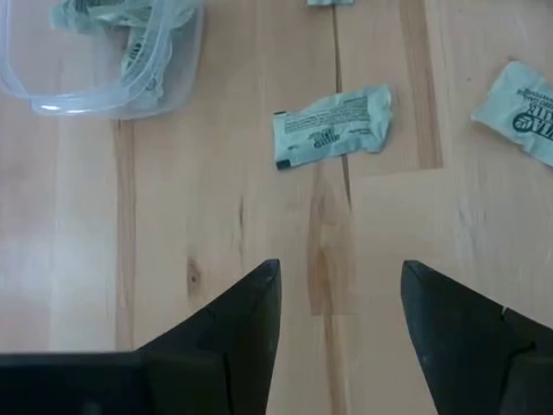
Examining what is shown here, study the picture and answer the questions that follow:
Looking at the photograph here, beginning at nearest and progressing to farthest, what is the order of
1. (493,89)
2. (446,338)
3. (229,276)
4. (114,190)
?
(446,338), (493,89), (229,276), (114,190)

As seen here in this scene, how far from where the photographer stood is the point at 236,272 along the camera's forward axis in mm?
190

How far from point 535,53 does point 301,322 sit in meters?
0.163

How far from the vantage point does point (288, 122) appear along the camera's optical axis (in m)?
0.189

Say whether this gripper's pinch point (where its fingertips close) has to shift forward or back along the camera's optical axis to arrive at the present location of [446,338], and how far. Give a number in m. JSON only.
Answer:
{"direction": "back", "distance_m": 0.033}

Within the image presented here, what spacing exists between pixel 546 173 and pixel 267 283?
5.39 inches

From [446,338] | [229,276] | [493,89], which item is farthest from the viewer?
[229,276]

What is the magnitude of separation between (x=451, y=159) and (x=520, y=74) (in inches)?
1.85

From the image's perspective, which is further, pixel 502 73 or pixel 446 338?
pixel 502 73

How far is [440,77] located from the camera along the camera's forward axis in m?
0.170

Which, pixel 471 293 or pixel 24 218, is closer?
pixel 471 293

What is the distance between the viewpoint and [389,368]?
160 mm

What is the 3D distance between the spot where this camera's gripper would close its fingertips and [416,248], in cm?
7.1

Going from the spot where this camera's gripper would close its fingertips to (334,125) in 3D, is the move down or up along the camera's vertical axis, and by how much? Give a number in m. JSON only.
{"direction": "up", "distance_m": 0.060}

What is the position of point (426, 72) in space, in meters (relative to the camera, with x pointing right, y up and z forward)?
(0.072, 0.065, 0.172)

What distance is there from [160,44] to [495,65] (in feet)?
0.503

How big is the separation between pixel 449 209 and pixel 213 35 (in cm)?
15.8

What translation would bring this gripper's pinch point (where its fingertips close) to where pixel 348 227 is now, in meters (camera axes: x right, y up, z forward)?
(0.015, 0.011, 0.067)

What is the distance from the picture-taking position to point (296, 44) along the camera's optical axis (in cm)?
19.6

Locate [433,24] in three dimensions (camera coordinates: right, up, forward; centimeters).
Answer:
(7.6, 8.8, 17.4)

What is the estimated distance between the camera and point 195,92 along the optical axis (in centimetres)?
21.2

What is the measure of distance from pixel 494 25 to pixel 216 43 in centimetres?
14.3

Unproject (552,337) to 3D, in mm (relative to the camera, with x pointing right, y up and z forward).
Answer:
(47, -22, 58)

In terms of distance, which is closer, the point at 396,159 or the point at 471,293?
the point at 471,293

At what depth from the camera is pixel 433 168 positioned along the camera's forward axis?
0.543 ft

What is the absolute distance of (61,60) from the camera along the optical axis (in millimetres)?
247

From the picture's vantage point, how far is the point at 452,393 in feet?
0.241
